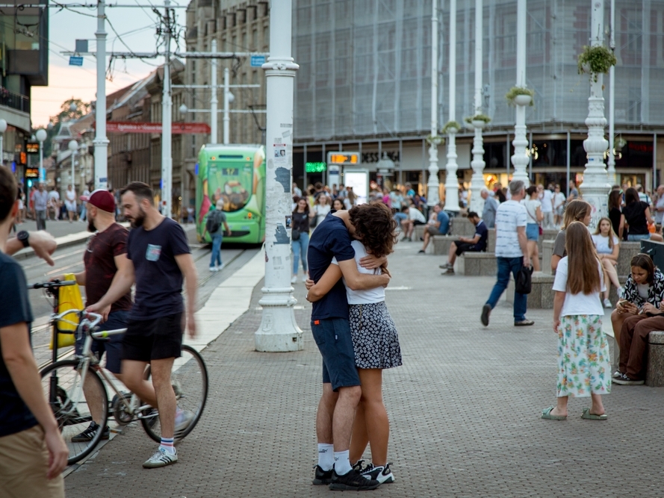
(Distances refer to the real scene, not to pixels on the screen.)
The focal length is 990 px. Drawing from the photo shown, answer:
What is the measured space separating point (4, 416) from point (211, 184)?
2713cm

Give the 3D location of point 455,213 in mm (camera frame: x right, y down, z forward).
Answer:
(4100, -1186, 32571)

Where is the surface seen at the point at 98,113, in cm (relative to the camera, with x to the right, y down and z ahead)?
(-673, -389, 2843)

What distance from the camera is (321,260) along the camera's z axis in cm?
547

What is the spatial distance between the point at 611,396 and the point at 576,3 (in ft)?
131

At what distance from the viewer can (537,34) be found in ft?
150

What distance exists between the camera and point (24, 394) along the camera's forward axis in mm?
3262

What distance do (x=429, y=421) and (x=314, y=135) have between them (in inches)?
2066

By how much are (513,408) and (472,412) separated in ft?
1.18

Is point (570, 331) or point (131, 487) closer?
point (131, 487)

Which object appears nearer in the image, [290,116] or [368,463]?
[368,463]

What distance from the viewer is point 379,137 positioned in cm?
5436

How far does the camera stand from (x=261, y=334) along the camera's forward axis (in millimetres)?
10364

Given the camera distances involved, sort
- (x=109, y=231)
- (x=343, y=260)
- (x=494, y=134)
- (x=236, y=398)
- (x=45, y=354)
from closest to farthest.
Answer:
(x=343, y=260) → (x=109, y=231) → (x=236, y=398) → (x=45, y=354) → (x=494, y=134)

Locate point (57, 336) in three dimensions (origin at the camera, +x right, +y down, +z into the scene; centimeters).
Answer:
(-170, 54, 613)

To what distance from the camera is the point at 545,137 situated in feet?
151

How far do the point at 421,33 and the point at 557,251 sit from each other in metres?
42.7

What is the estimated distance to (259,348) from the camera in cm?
1038

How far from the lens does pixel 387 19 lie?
53.6 metres

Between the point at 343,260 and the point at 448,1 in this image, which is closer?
the point at 343,260

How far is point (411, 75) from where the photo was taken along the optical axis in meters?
52.6

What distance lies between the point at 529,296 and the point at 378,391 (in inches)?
352

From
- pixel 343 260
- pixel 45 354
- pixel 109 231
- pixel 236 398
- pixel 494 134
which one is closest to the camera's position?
pixel 343 260
